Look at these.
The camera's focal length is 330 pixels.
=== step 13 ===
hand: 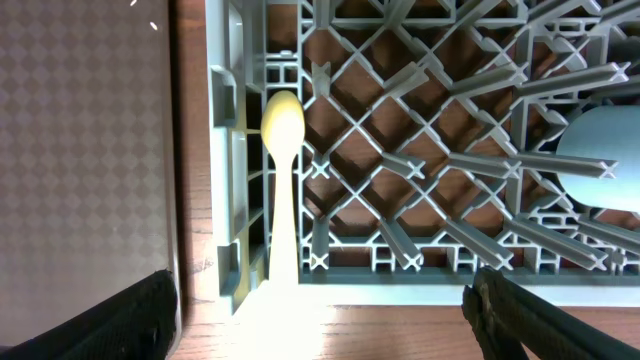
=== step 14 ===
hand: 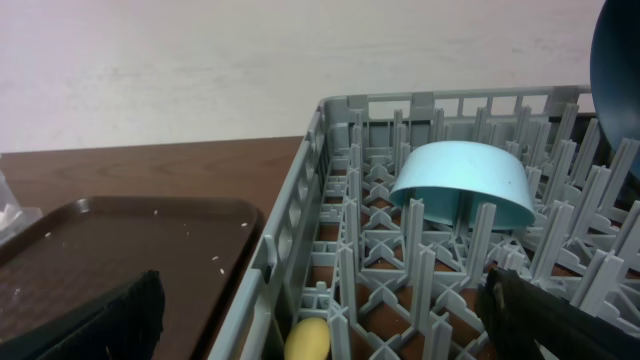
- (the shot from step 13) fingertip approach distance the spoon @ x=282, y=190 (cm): 15.4
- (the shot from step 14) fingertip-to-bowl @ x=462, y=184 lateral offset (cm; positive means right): 10.4
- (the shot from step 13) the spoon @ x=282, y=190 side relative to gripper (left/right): left
